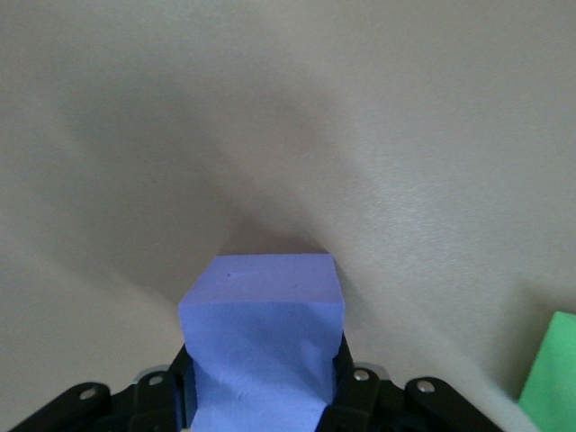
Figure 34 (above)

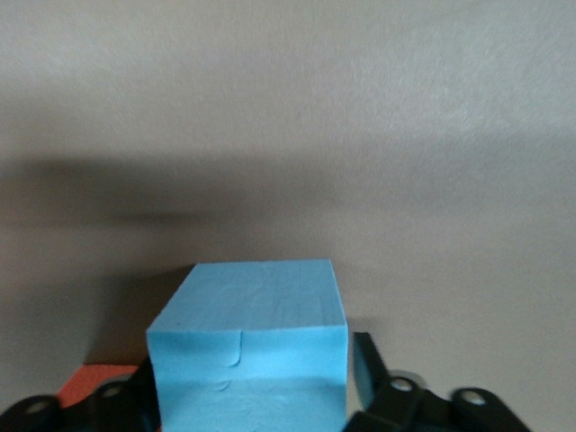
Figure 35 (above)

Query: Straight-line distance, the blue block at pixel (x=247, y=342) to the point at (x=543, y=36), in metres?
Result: Roughly 0.157 m
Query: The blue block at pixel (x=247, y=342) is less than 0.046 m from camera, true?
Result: No
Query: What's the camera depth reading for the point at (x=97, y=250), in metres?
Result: Roughly 0.156 m
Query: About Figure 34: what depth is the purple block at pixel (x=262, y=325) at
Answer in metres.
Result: Roughly 0.123 m
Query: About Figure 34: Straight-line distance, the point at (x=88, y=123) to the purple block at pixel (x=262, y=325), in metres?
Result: Roughly 0.128 m
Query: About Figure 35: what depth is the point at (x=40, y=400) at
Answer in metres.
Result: Roughly 0.101 m
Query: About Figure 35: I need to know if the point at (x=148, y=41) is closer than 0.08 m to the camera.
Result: No
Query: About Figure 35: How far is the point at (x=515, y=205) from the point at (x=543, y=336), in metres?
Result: Roughly 0.066 m
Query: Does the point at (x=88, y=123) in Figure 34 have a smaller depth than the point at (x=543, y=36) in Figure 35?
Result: No
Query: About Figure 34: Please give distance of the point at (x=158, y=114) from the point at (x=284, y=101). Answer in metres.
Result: Roughly 0.060 m
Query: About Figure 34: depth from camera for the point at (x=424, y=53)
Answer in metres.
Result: Roughly 0.155 m
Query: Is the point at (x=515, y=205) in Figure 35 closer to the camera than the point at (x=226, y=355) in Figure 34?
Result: No
